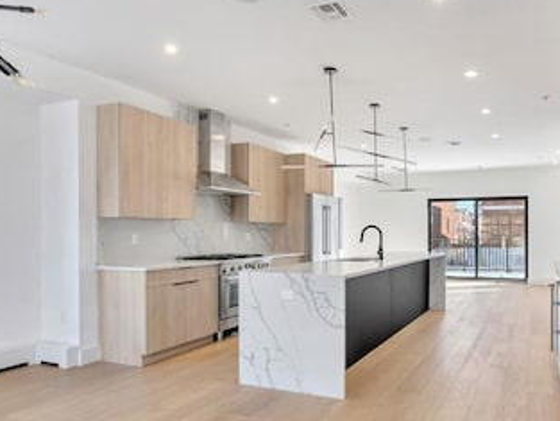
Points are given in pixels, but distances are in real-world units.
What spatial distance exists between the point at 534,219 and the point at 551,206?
469 millimetres

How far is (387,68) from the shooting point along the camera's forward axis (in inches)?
180

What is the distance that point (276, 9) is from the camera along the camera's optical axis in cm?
346

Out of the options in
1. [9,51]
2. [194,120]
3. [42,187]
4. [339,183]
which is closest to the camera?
[9,51]

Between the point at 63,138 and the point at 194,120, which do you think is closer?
the point at 63,138

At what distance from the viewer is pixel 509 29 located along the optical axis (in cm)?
364

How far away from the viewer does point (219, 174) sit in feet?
20.5

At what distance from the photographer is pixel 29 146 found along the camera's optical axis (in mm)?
5038

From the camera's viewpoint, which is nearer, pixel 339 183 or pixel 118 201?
pixel 118 201

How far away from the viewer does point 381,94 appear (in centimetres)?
539

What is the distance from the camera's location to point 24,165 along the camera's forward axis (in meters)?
4.98

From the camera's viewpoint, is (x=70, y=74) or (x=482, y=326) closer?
(x=70, y=74)

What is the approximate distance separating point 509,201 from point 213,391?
31.6ft

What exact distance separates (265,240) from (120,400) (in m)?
4.47

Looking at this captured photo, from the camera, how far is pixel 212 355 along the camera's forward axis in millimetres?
4967

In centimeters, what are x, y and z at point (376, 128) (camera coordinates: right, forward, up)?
(143, 695, 118)

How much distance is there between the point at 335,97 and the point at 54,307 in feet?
12.1

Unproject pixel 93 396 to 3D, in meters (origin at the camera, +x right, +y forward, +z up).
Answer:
(-1.42, 3.81, -1.45)

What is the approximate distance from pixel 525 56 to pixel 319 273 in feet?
8.70

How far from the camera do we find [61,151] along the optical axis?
501 centimetres

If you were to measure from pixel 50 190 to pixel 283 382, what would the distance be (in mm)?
3062

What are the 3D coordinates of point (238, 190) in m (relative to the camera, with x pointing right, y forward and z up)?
(-0.50, 6.35, 0.24)

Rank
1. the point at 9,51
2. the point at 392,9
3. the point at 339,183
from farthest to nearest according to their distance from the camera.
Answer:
the point at 339,183
the point at 9,51
the point at 392,9
